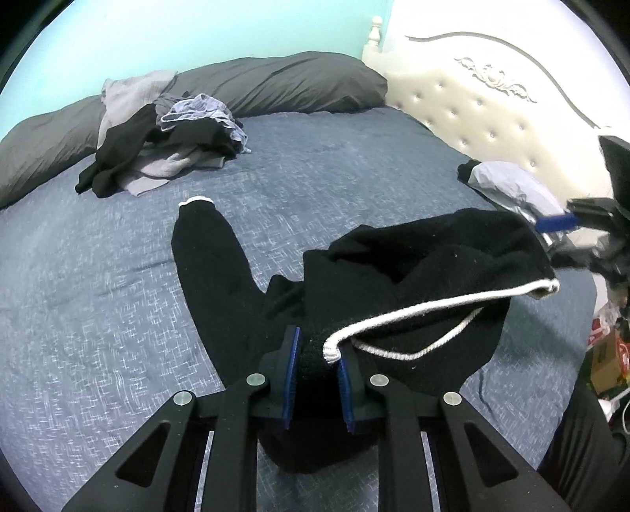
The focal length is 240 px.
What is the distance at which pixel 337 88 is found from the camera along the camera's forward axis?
73.6 cm

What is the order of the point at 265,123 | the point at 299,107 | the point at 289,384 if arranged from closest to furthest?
the point at 289,384 → the point at 265,123 → the point at 299,107

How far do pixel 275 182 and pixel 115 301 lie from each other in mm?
346

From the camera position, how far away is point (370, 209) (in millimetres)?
427

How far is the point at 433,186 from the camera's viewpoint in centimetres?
53.6

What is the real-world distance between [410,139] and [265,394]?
90.9cm

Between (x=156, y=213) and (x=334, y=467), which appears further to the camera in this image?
(x=156, y=213)

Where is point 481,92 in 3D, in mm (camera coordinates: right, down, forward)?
(626, -661, 571)

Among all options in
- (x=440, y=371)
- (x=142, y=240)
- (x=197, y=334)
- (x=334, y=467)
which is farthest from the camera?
(x=142, y=240)

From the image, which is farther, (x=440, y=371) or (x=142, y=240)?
(x=142, y=240)

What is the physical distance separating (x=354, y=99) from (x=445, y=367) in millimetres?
993

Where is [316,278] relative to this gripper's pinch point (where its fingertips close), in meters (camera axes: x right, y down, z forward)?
(0.001, -0.025, 0.080)

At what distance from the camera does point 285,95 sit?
679 mm

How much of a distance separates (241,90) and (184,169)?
0.41 metres

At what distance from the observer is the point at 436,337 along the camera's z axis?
118 mm

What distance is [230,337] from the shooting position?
0.732ft

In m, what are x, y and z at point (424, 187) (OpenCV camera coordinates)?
(0.264, -0.195, 0.526)

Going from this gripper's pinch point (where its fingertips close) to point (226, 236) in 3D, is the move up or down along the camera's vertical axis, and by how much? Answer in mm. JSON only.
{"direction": "up", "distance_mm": 76}

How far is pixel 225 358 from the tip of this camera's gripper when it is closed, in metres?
0.13

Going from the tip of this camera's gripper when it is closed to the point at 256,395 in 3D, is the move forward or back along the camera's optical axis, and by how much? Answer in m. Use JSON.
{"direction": "back", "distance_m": 0.061}

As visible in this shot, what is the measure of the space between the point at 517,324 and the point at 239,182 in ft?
1.83

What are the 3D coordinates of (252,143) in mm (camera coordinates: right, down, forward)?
(-164, -321, 557)

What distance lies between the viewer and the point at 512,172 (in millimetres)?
475

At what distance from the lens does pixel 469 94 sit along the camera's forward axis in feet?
2.03

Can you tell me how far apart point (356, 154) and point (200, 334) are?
557 millimetres

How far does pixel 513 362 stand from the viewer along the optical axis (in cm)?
24.7

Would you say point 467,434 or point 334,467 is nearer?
point 467,434
